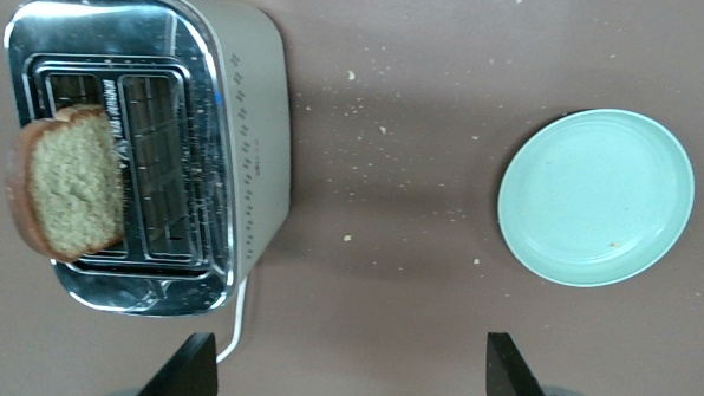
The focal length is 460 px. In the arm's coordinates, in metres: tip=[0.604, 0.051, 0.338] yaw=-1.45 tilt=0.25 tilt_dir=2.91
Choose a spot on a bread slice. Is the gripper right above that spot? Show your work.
Bread slice: at (64, 187)
Where the gripper would land: (399, 125)
Offset right in the picture ≈ -0.219 m
Offset up in the picture ≈ 0.005 m (as if seen from straight overhead; perspective puts the point's pixel below the landing spot)
Picture right, in the arm's axes = (cos(yaw), sin(yaw)) = (cos(-1.45), sin(-1.45)) = (0.121, -0.993)
Picture up, in the arm's axes = (-sin(yaw), cos(yaw)) = (0.993, 0.121)
Move = offset right · picture right + offset up · picture up = -0.219 · (0.121, -0.993) + 0.005 · (0.993, 0.121) = (-0.022, 0.218) m
Goal = tip + move = (0.604, 0.051) + (-0.022, 0.218) = (0.582, 0.269) m
Distance to move = √((-0.022)² + 0.218²) = 0.219 m
Lined up (within 0.02 m)? 0.219 ≥ 0.02, so no
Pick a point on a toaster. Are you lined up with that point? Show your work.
Toaster: at (184, 70)
Where the gripper would land: (399, 125)
Offset right in the picture ≈ -0.133 m
Offset up in the picture ≈ 0.080 m
Picture right, in the arm's axes = (cos(yaw), sin(yaw)) = (cos(-1.45), sin(-1.45)) = (0.121, -0.993)
Picture up, in the arm's axes = (-sin(yaw), cos(yaw)) = (0.993, 0.121)
Move = offset right · picture right + offset up · picture up = -0.133 · (0.121, -0.993) + 0.080 · (0.993, 0.121) = (0.063, 0.142) m
Goal = tip + move = (0.604, 0.051) + (0.063, 0.142) = (0.667, 0.193) m
Distance to move = √(0.063² + 0.142²) = 0.155 m
Lined up (within 0.02 m)? 0.155 ≥ 0.02, so no
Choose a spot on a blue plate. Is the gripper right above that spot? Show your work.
Blue plate: at (597, 190)
Where the gripper would land: (399, 125)
Offset right in the picture ≈ 0.213 m
Offset up in the picture ≈ -0.071 m
Picture right, in the arm's axes = (cos(yaw), sin(yaw)) = (cos(-1.45), sin(-1.45)) = (0.121, -0.993)
Picture up, in the arm's axes = (-sin(yaw), cos(yaw)) = (0.993, 0.121)
Move = offset right · picture right + offset up · picture up = 0.213 · (0.121, -0.993) + (-0.071) · (0.993, 0.121) = (-0.045, -0.220) m
Goal = tip + move = (0.604, 0.051) + (-0.045, -0.220) = (0.559, -0.169) m
Distance to move = √((-0.045)² + (-0.220)²) = 0.225 m
Lined up (within 0.02 m)? 0.225 ≥ 0.02, so no
